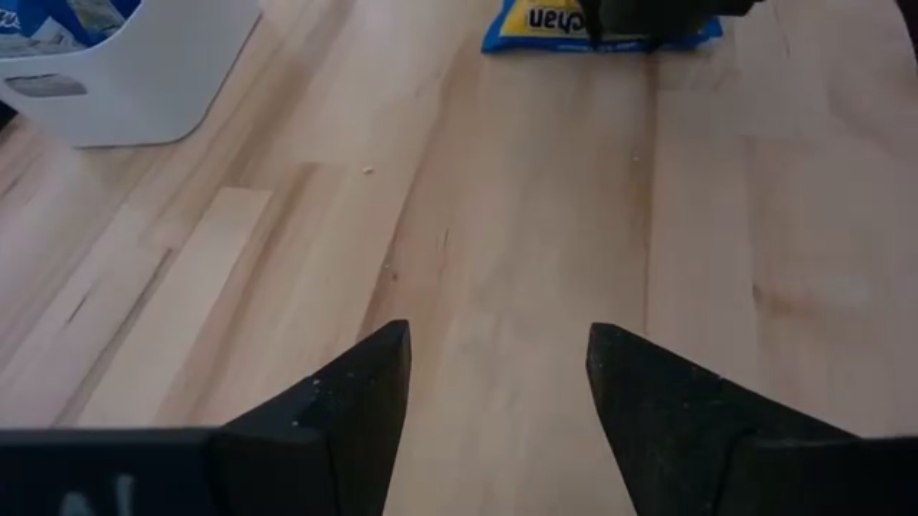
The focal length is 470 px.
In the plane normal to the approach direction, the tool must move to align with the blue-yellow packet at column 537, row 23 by 2 inches to the right and 4 inches up.
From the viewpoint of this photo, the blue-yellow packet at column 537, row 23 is 12 inches away.
